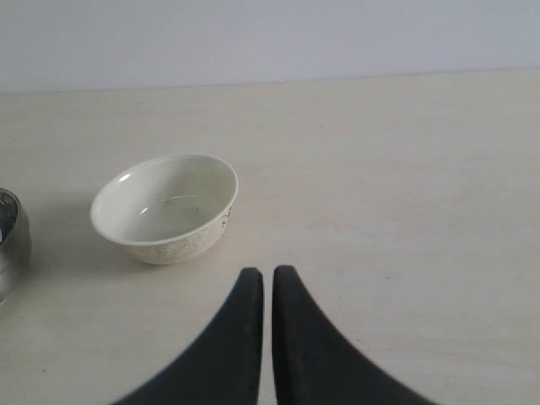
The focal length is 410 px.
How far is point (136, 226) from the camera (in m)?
0.39
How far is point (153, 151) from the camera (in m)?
0.53
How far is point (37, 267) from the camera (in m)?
0.38
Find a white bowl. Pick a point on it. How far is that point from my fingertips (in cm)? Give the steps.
Where the fingertips would meet: pixel (267, 296), depth ≈ 12.0 cm
White bowl: pixel (165, 207), depth ≈ 41.4 cm
Ahead = object depth − fingertip depth = 41.4 − 12.0 = 29.4 cm
Right of the fingertips ≈ -10.2 cm
Down from the fingertips ≈ -1.1 cm
Total distance = √(ahead² + right² + down²) = √(29.4² + (-10.2)² + (-1.1)²) = 31.1 cm
